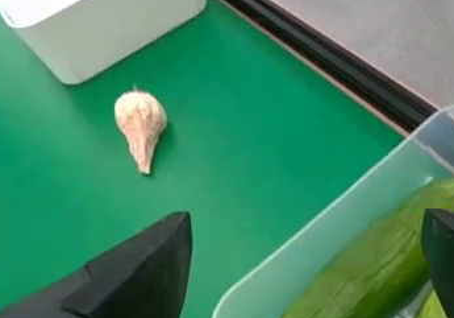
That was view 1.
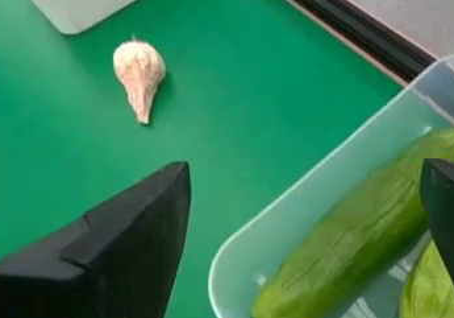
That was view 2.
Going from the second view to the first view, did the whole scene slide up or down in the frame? down
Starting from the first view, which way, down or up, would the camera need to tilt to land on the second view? down
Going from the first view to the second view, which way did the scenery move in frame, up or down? up
